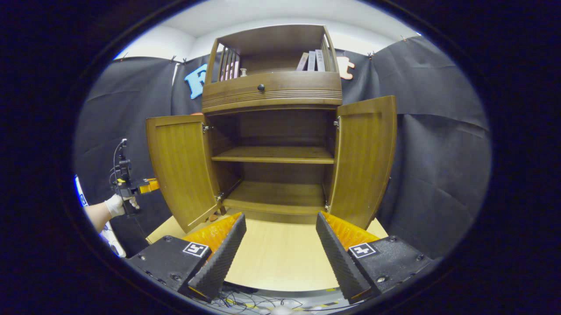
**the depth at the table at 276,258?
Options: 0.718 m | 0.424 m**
0.424 m

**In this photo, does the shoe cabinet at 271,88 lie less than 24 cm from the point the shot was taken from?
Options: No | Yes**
No

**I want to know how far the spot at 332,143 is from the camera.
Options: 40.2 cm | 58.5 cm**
58.5 cm

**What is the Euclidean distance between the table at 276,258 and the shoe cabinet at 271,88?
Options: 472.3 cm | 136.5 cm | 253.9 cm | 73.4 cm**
73.4 cm

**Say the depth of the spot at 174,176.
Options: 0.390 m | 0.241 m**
0.390 m

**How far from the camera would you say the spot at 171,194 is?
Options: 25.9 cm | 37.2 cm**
37.2 cm

